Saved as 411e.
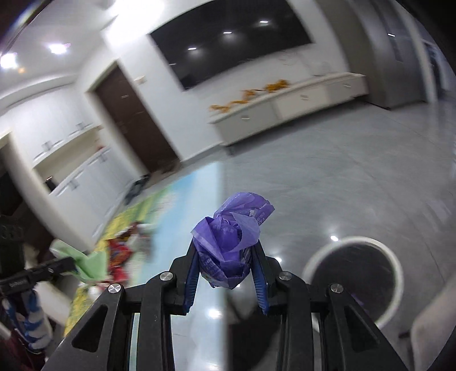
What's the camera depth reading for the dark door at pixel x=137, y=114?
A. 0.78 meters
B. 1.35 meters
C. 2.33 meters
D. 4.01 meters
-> C.
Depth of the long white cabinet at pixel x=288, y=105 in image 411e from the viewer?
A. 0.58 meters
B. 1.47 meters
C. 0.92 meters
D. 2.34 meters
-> B.
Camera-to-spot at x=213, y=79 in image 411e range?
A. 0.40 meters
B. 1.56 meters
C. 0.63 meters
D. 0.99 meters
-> B.
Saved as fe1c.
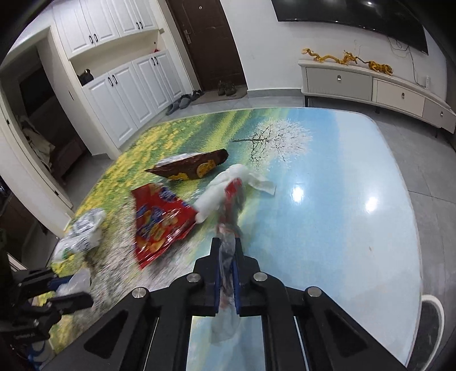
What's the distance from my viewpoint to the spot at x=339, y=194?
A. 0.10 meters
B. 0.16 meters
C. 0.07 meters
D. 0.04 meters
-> B.
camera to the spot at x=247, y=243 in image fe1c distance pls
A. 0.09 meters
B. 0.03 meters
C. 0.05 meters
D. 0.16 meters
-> D.
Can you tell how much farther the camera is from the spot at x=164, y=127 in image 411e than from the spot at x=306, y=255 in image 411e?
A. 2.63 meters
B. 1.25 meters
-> B.
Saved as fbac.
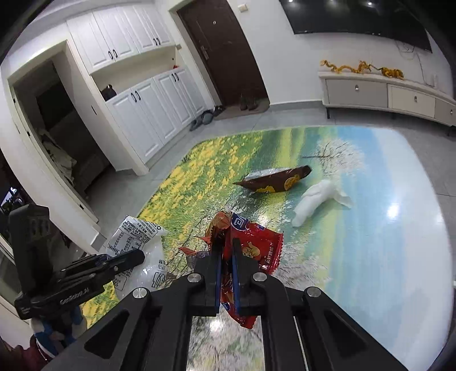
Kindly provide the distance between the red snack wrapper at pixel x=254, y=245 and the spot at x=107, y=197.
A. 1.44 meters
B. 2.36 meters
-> B.
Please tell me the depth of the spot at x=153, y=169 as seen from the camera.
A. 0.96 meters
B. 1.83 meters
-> B.
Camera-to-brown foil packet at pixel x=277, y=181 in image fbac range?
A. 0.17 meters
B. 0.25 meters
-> B.
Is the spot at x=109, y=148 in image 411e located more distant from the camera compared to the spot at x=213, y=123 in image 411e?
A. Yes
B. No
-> A.
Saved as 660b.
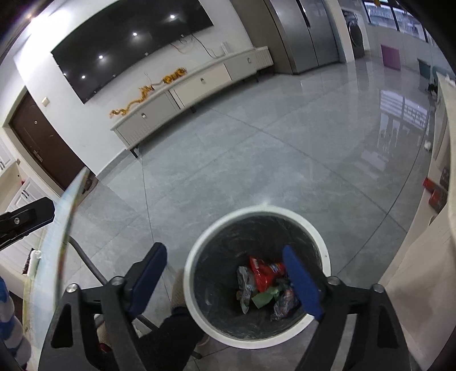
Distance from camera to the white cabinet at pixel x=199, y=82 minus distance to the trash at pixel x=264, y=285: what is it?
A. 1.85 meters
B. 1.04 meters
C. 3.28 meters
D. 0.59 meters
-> B.
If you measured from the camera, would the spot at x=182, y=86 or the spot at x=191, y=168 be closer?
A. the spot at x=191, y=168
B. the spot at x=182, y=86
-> A.
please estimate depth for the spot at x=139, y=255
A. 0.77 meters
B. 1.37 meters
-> A.
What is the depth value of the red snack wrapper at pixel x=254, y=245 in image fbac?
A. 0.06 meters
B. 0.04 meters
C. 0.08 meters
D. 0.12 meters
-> D.
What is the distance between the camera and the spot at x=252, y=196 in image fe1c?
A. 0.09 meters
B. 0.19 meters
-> B.
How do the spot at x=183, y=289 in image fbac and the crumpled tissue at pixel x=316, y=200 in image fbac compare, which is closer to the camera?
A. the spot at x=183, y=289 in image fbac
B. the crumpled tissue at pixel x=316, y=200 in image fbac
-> A.
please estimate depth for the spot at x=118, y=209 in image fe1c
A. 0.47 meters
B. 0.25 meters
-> B.
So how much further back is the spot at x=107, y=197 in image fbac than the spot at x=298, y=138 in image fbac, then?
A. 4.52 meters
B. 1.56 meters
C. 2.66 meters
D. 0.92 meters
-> B.
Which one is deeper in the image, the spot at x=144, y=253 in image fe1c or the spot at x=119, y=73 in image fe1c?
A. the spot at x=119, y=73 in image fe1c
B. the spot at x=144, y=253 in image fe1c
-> A.
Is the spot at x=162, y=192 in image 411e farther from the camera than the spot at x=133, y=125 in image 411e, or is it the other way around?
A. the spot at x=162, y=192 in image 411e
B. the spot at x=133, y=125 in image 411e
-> B.
